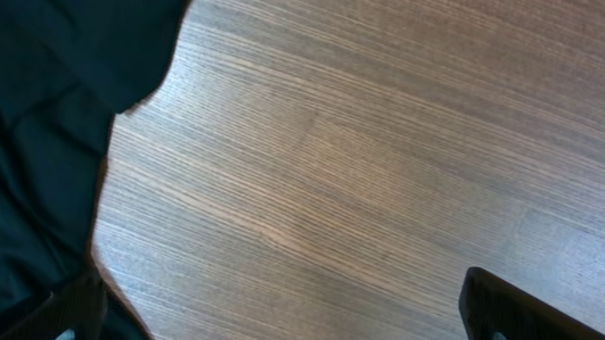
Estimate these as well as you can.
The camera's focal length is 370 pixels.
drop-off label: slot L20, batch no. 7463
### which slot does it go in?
Slot L20

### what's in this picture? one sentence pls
A dark piece of fabric lies along the left side of a brown wood-grain surface, with dark gripper tips showing at the bottom corners.

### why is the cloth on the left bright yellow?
It isn't yellow, it's very dark, close to black.

### Along the direction of approach, how far does the black garment at 1,155 lie ahead of the tips? In cm, please. A rough figure will do.
The black garment at 1,155 is 15 centimeters ahead.

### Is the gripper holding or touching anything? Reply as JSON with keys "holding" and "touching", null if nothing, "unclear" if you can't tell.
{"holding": null, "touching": "unclear"}

